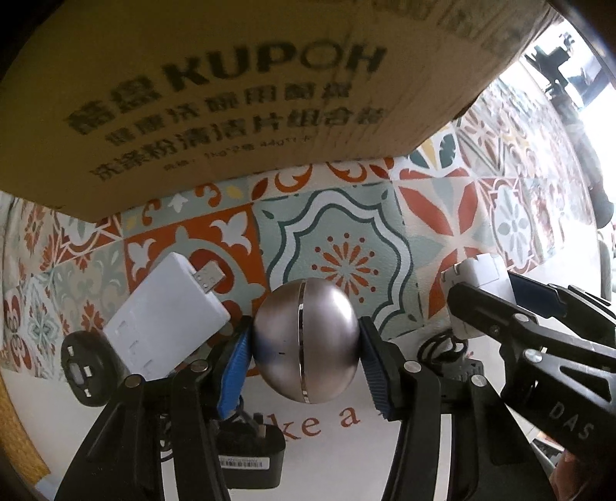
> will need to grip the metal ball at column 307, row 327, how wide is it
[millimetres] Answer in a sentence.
Side to side, the width of the metal ball at column 307, row 327 is about 47 mm.
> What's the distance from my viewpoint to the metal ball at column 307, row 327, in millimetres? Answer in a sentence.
The metal ball at column 307, row 327 appears at a camera distance of 94 mm.
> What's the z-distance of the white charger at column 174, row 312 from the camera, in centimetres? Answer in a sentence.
The range from the camera to the white charger at column 174, row 312 is 10.7 cm.
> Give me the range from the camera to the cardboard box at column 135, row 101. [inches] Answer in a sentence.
Measured from the camera, the cardboard box at column 135, row 101 is 1.7 in away.
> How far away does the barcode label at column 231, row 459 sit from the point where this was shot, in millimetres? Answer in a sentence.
From the lens, the barcode label at column 231, row 459 is about 90 mm away.
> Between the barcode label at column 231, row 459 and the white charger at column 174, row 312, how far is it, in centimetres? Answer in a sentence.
The segment joining the white charger at column 174, row 312 and the barcode label at column 231, row 459 has a length of 8.7 cm.
